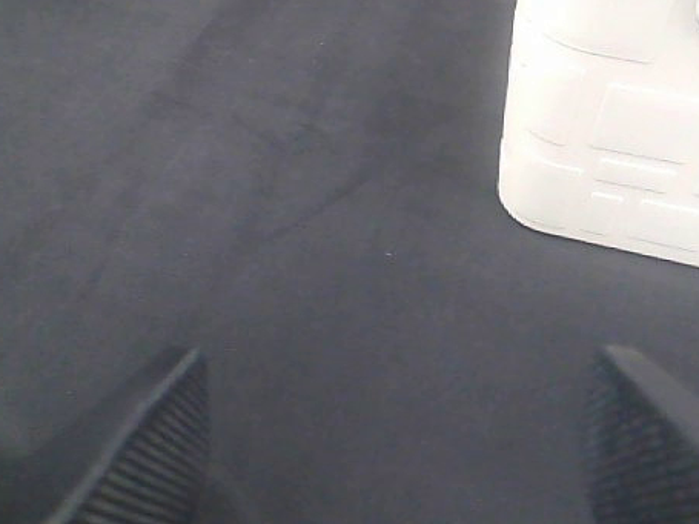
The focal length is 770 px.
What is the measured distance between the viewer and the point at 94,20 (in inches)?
21.55

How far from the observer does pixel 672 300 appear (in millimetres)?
418

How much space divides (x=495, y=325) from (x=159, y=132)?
0.240m

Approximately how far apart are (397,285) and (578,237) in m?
0.110

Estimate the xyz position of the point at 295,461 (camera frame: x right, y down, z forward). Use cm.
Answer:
(-2.4, 9.2, 36.7)

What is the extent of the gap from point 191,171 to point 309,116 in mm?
84

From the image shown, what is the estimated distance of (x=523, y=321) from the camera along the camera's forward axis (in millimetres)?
410

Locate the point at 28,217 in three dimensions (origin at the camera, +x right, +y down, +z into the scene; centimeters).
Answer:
(-18.0, -2.6, 44.6)

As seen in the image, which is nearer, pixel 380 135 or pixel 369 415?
pixel 369 415

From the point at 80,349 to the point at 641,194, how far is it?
0.968 feet

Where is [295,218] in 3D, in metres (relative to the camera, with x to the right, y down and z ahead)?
(-0.031, -0.025, 0.447)

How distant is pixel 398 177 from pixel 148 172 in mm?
150

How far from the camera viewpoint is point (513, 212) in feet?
1.443

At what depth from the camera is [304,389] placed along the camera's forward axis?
0.387 meters

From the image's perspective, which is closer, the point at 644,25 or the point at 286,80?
the point at 644,25

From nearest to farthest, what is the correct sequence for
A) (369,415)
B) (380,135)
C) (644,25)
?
1. (644,25)
2. (369,415)
3. (380,135)

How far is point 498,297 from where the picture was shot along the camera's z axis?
41.8 centimetres

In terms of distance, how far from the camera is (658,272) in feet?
1.405

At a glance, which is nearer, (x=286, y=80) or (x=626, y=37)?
(x=626, y=37)

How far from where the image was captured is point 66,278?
423mm

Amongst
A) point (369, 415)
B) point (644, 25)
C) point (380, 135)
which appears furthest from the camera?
point (380, 135)

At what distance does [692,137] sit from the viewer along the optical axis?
13.66 inches

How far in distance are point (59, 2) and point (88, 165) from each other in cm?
16.6
